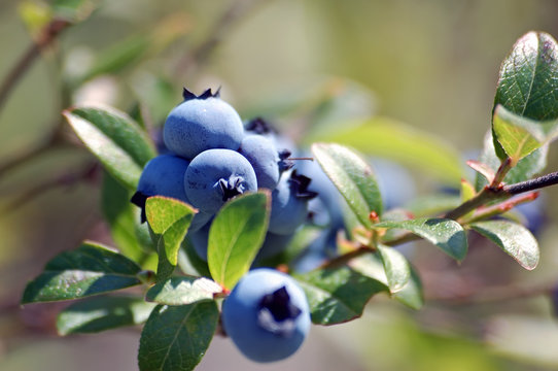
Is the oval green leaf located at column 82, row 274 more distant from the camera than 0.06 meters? Yes.
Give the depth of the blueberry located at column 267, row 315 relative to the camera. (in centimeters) Around 11.0 centimeters.
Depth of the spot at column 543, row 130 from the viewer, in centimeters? Around 10.0 centimeters.
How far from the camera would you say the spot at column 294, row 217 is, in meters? Around 0.120 meters.
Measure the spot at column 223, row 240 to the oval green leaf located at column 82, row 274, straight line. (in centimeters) Around 1.9 centimeters.
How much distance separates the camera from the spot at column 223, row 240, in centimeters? Around 11.3 centimeters.
